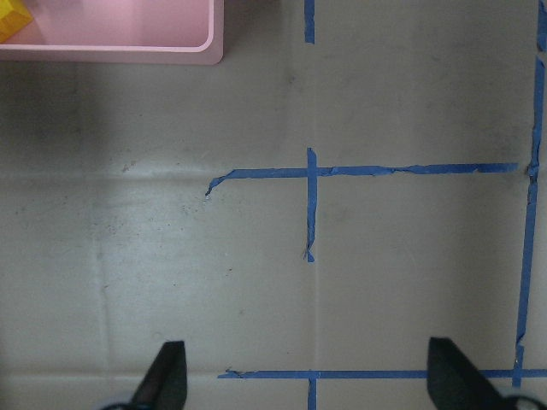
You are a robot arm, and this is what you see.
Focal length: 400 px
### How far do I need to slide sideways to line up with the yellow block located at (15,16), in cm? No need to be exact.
Around 27 centimetres to the left.

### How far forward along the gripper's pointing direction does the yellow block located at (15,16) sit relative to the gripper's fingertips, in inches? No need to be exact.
10 inches from the fingertips.

